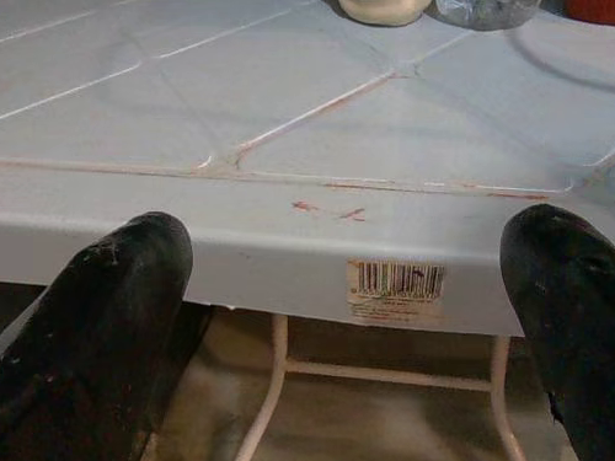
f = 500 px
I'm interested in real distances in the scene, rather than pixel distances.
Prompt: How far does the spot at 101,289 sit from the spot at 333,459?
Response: My estimate is 862 mm.

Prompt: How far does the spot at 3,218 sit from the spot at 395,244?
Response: My estimate is 144 mm.

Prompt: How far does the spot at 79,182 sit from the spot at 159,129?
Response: My estimate is 43 mm.

